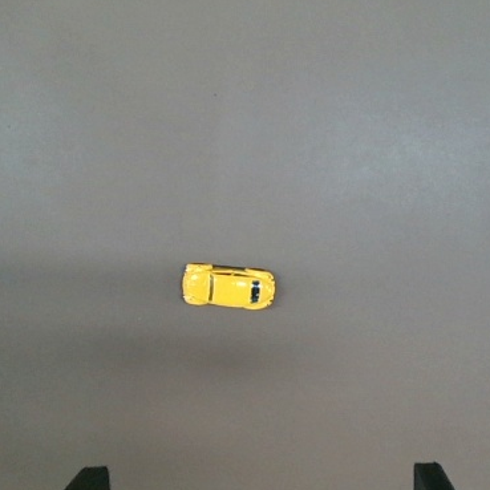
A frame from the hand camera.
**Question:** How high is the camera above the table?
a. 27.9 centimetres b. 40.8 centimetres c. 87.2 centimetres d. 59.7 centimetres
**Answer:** d

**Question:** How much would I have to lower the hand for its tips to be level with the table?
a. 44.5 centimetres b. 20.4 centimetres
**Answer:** a

